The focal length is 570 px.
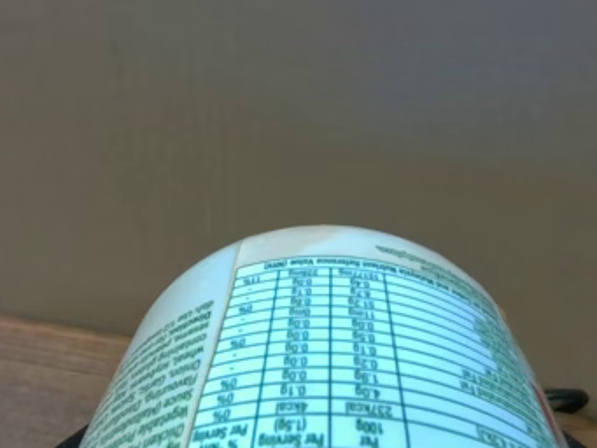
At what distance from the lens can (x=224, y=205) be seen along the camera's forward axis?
0.889ft

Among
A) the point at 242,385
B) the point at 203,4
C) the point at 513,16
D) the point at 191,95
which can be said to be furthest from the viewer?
the point at 191,95

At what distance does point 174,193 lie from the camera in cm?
27.4

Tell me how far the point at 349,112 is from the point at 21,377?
21.9cm

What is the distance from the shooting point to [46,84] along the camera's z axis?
261 millimetres

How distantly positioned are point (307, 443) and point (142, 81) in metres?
0.219

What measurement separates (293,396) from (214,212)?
0.215 m

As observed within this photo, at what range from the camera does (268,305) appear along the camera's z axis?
0.261ft

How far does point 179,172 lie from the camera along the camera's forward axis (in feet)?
0.878

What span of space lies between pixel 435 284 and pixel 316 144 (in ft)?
0.532

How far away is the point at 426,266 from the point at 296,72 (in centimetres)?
15.6

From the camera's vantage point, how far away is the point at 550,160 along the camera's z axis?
22.5 cm

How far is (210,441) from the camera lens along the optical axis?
0.200 ft

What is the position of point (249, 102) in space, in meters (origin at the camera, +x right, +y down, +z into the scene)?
(-0.020, -0.051, 0.243)

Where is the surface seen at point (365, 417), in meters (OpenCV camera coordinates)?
(0.007, 0.021, 0.061)

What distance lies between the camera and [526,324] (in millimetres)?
266

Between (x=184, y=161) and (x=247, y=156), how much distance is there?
3.1cm

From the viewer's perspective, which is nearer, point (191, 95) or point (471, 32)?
point (471, 32)

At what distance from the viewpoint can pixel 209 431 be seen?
6.2 cm

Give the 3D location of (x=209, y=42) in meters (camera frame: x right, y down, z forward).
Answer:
(-0.036, -0.073, 0.234)

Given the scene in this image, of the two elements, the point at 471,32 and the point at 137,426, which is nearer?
the point at 137,426

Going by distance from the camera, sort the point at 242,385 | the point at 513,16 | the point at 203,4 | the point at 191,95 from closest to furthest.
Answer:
the point at 242,385 < the point at 513,16 < the point at 203,4 < the point at 191,95
